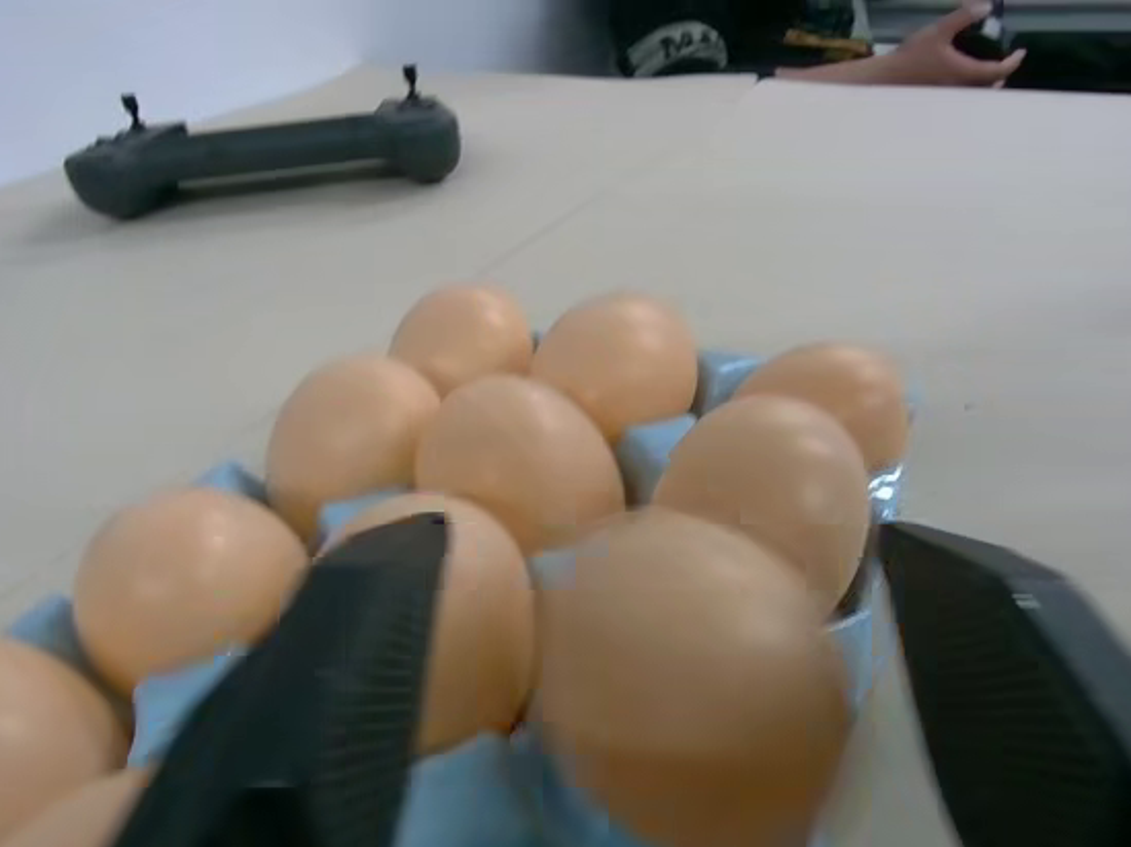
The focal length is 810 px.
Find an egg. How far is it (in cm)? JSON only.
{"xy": [346, 434], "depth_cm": 18.2}
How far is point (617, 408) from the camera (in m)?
0.195
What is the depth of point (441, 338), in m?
0.219
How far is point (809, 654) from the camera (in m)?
0.096
